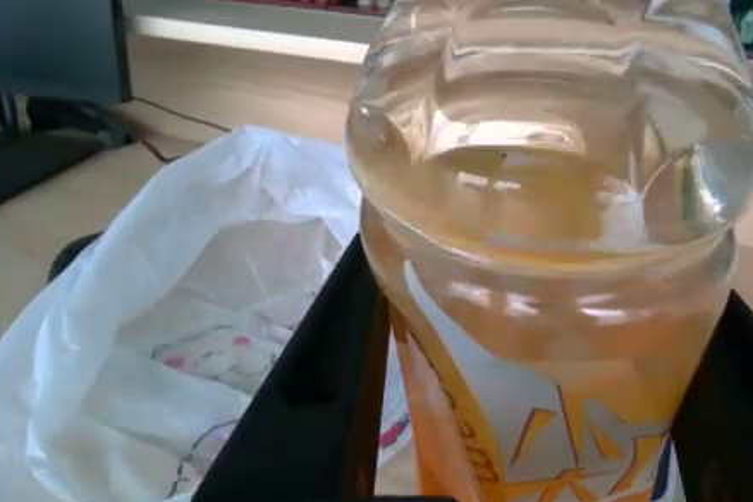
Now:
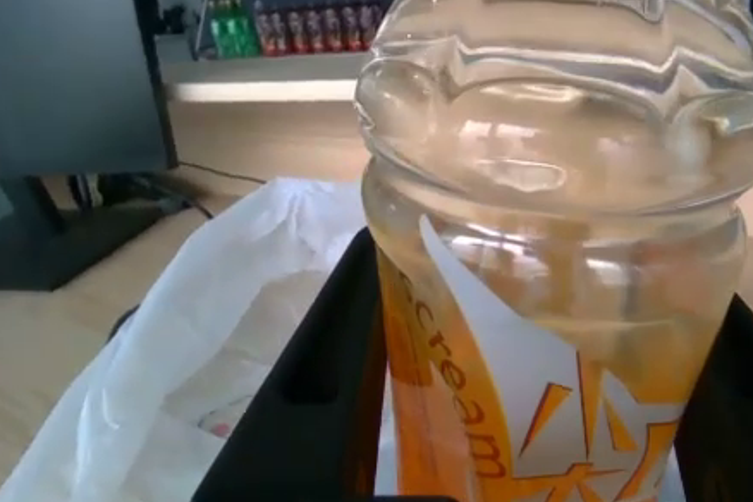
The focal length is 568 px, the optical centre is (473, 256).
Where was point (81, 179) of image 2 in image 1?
[7, 99]
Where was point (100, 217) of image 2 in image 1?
[29, 142]
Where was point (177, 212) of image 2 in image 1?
[119, 146]
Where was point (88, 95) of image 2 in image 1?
[38, 13]
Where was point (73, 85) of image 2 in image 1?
out of view
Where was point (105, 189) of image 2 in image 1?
[35, 113]
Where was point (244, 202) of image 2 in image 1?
[208, 148]
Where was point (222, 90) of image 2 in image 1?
[187, 29]
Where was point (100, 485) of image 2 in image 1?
[61, 404]
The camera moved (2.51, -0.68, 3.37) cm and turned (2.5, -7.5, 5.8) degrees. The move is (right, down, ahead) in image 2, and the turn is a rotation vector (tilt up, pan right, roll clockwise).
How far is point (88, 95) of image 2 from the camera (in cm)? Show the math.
Same point in image 1: (38, 13)
Lens distortion: small
With the camera's turn undone = (38, 13) rotated by (-2.5, 7.5, -5.8) degrees = (133, 98)
Disparity in x = 133 - 88 = 45 px
Pixels from centre = 133 - 473 = -340 px
Depth = (focal length * move right - pixels from centre * move ahead) / disparity = (568 * 2.51 - (-340) * 3.37) / 45 = (1425.68 - (-1145.8)) / 45 = 2571.48 / 45 = 57.1 cm
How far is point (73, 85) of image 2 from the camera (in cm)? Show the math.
Same point in image 1: out of view, so can't triangulate
Estimated depth ≈ 57.0 cm
